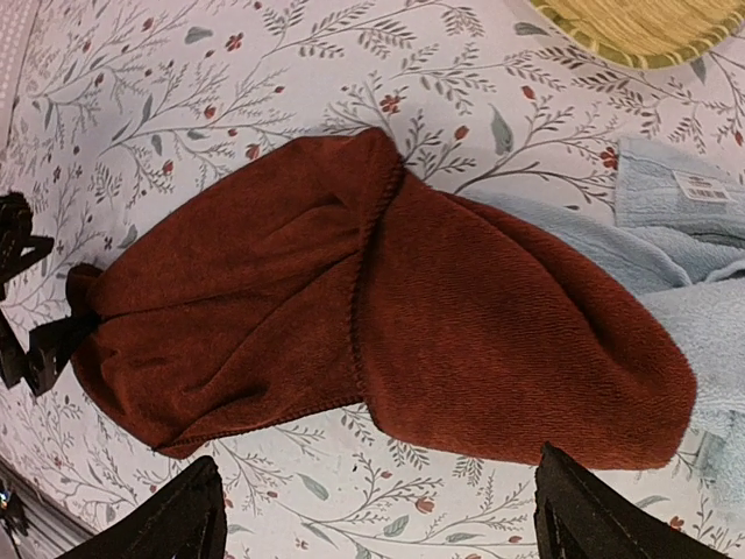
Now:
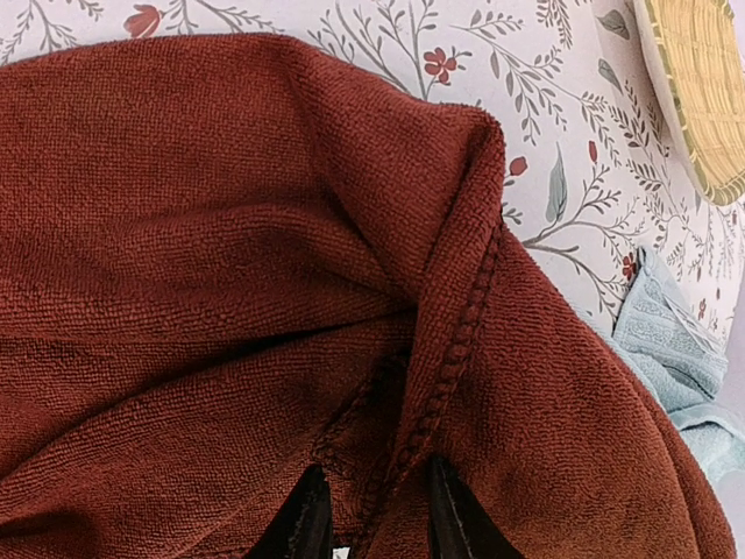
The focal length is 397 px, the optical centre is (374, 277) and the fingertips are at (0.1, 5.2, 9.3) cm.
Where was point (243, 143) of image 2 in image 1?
[303, 187]
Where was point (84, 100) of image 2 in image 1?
[237, 195]
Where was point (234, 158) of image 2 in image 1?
[302, 193]
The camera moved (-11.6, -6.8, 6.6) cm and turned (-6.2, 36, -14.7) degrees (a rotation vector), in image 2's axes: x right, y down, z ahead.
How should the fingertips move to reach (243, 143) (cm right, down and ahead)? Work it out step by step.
In image 1: (303, 187)
Lens distortion: significant, but it mostly cancels in the depth
Without the rotation = (303, 187) rotated by (6.2, -36, 14.7) degrees = (5, 30)
Parallax in x = 5 - 243 = -238 px
Pixels from centre = 5 - 374 = -369 px
Depth = (focal length * move right - pixels from centre * move ahead) / parallax = (397 * (-11.6) - (-369) * 6.6) / (-238) = (-4605.2 - (-2435.4)) / (-238) = -2169.8 / (-238) = 9.1 cm
Right of the camera: about -3.2 cm
Down from the camera: about -3.3 cm
Offset = (right, down, depth) - fingertips = (-3.2, -3.3, 9.1) - (0.1, 5.2, 9.3) = (-3.3, -8.5, -0.2) cm
Between the fingers? no
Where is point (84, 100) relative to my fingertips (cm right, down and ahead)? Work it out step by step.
In image 1: (237, 195)
Lens distortion: too large to triangulate
Depth: about 7.7 cm
Right of the camera: about -7.5 cm
Down from the camera: about -4.6 cm
Offset = (right, down, depth) - fingertips = (-7.5, -4.6, 7.7) - (0.1, 5.2, 9.3) = (-7.6, -9.8, -1.6) cm
Between the fingers? no
